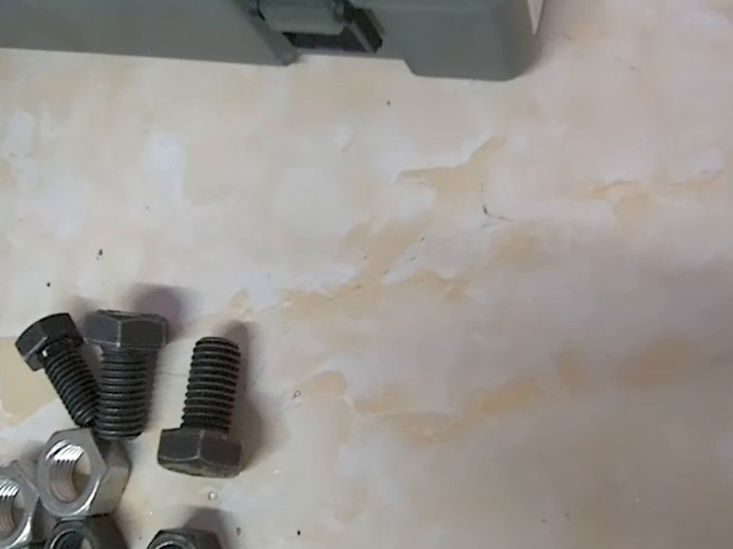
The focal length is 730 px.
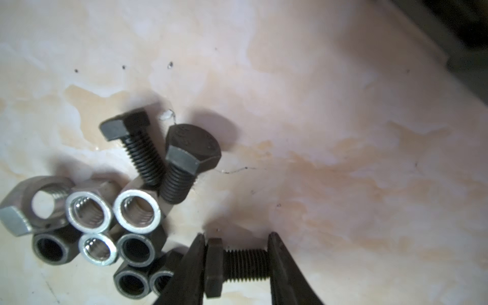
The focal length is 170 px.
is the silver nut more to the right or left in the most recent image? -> left
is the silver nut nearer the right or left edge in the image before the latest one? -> left
